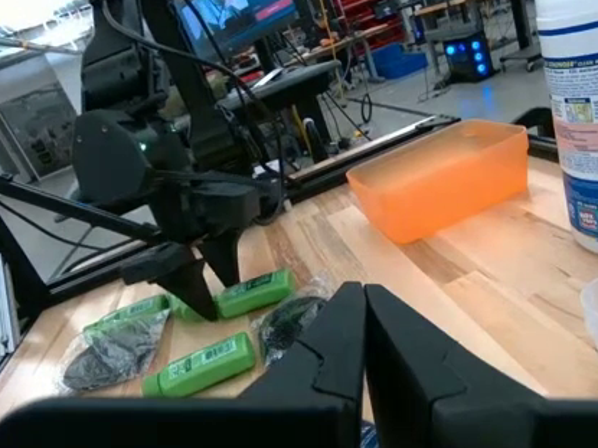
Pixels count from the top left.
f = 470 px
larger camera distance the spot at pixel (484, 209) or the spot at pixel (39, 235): The spot at pixel (39, 235)
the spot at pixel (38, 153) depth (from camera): 4691 mm
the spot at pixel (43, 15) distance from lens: 4457 mm
